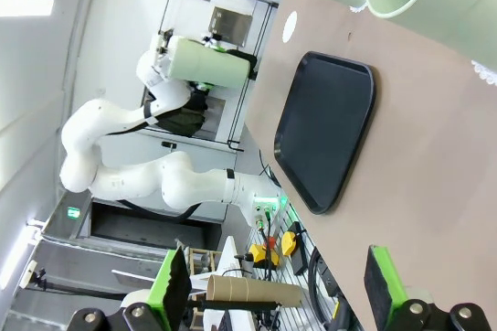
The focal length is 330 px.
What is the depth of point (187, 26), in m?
3.907
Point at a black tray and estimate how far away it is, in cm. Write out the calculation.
Pixel: (326, 115)
Edge pixels: (300, 195), (344, 59)
Apparent size = sqrt((344 - 300)**2 + (195 - 59)**2) = 143 px
True size ~ 26.5 cm
Distance from the camera = focal length * true size / apparent size = 330 * 26.5 / 143 = 61.2 cm
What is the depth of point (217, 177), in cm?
104.4
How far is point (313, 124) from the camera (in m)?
0.651
